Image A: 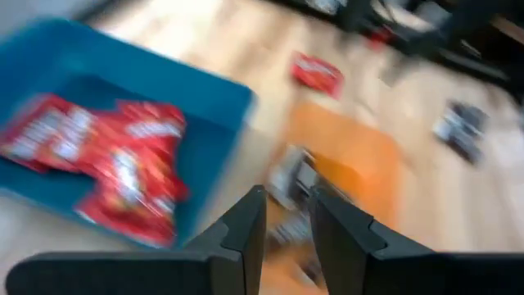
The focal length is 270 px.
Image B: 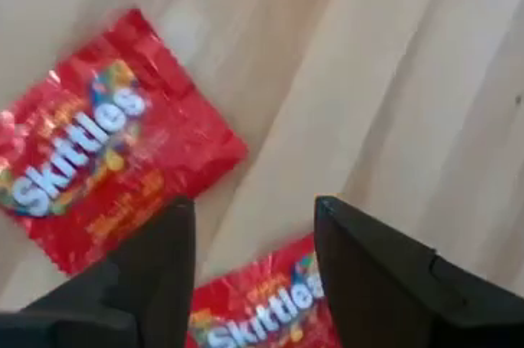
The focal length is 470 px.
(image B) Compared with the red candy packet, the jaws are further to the right in the image.
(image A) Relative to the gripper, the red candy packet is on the left.
